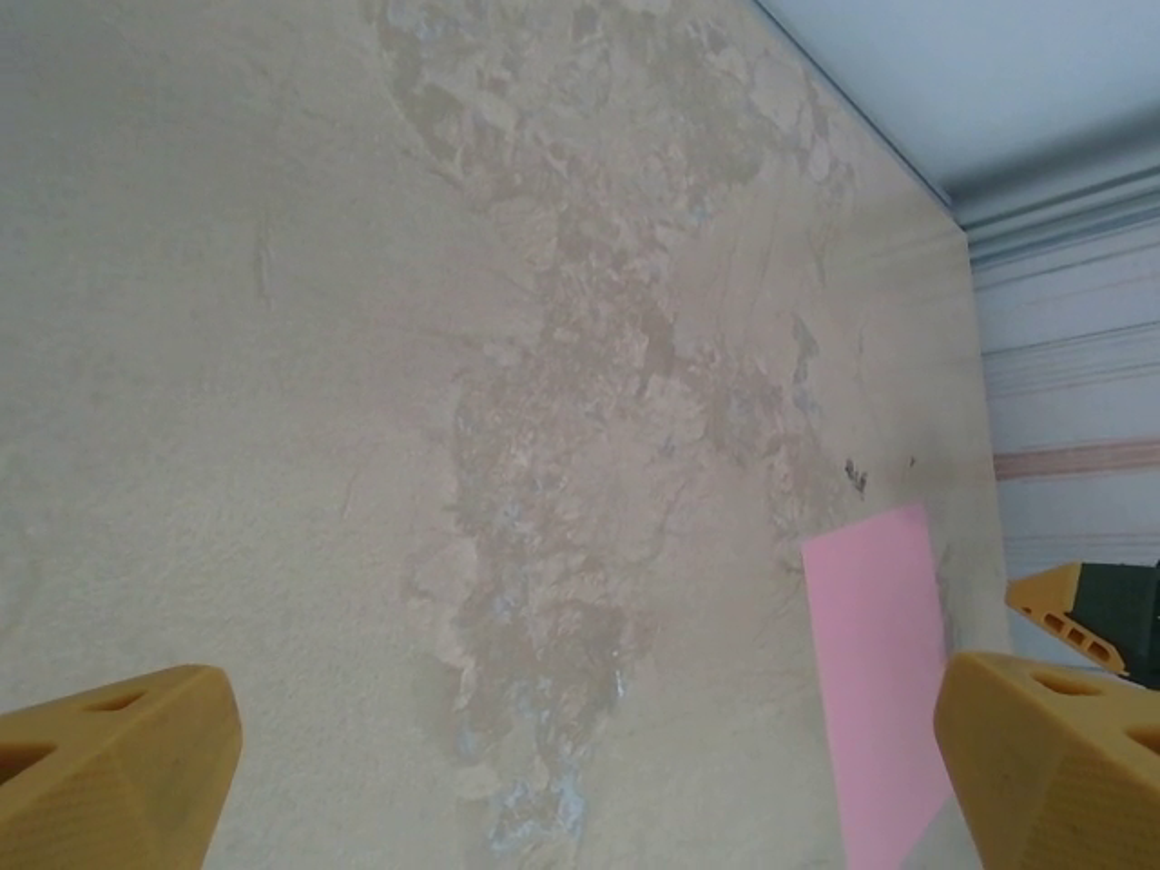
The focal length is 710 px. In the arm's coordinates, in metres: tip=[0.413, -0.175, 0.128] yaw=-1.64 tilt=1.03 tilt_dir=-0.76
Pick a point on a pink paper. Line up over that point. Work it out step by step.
Pink paper: at (876, 615)
Where the gripper would land: (243, 655)
Error right in the image ≈ 0.376 m
Error up in the image ≈ 0.013 m
Image right, in the arm's axes = (cos(yaw), sin(yaw)) = (cos(-1.64), sin(-1.64)) = (-0.069, -0.998)
Image up, in the arm's axes = (-sin(yaw), cos(yaw)) = (0.998, -0.069)
Move = error right × image right + error up × image up = 0.376 × (-0.069, -0.998) + 0.013 × (0.998, -0.069) = (-0.013, -0.376) m
New position = tip + move = (0.413, -0.175) + (-0.013, -0.376) = (0.400, -0.551) m
Distance to move = √((-0.013)² + (-0.376)²) = 0.376 m
Lined up before the move (within 0.02 m)? 0.376 ≥ 0.02, so no
